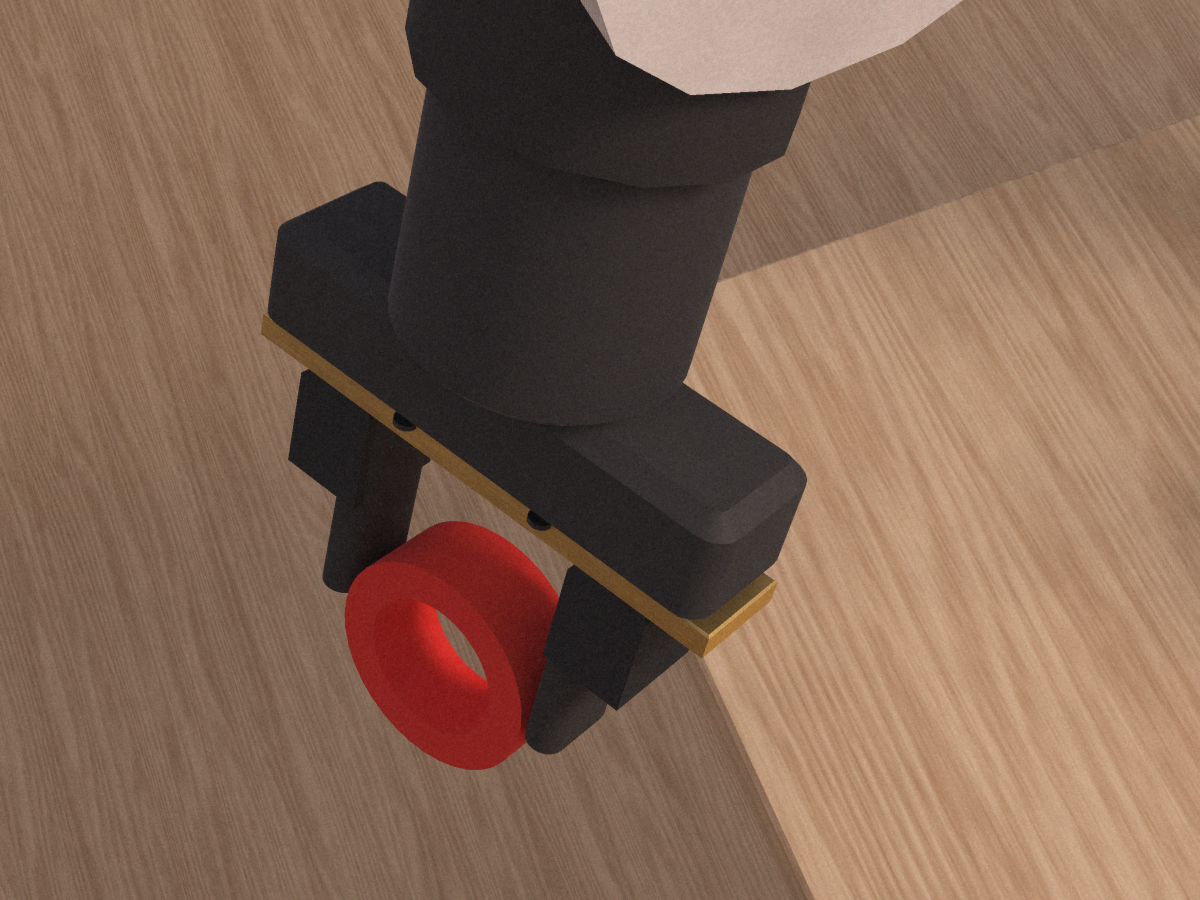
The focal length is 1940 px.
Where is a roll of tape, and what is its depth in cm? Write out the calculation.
Pixel: (424, 659)
Endpoints: (396, 549), (525, 731)
Apparent span = √((525 − 396)² + (731 − 549)²) = 223 px
True span ≈ 4.5 cm
Depth = focal length × true span / apparent span = 1940 × 4.5 / 223 = 39.1 cm
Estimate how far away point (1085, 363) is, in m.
0.76
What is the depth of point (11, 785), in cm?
151.6
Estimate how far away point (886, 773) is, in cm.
68.0
